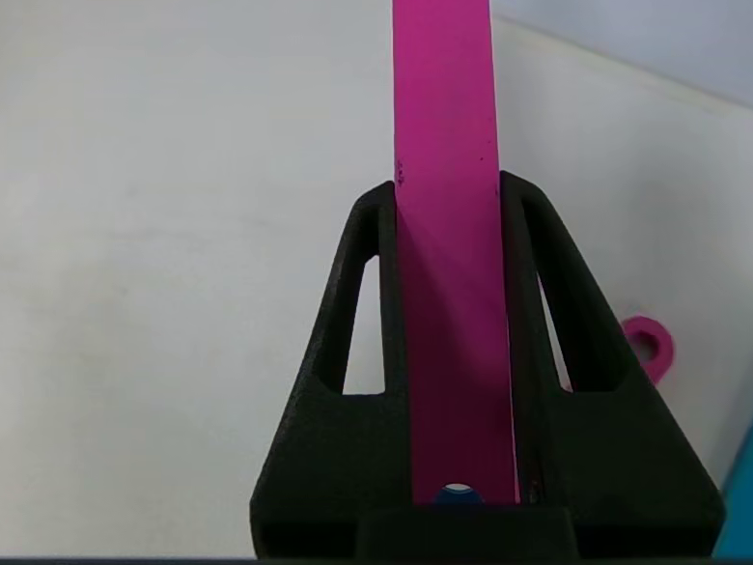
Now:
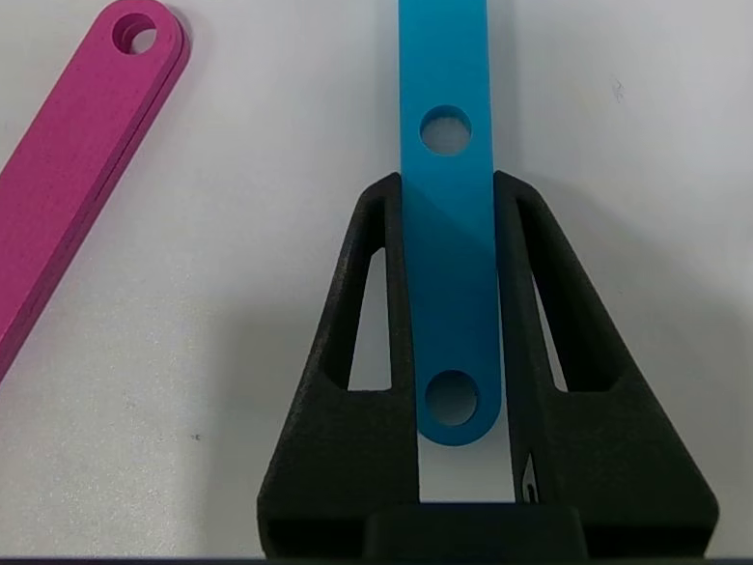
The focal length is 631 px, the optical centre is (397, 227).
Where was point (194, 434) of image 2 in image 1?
out of view
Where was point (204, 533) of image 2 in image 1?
out of view
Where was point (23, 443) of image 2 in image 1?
out of view
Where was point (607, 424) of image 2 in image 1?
on the gripper
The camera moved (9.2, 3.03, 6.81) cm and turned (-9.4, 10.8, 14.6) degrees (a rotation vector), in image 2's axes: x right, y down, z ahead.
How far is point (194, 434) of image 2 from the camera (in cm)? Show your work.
Match in image 1: out of view, so can't triangulate
Depth by eye ≈ 11.6 cm
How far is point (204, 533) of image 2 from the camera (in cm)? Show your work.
Match in image 1: out of view, so can't triangulate
Depth by eye ≈ 11.3 cm
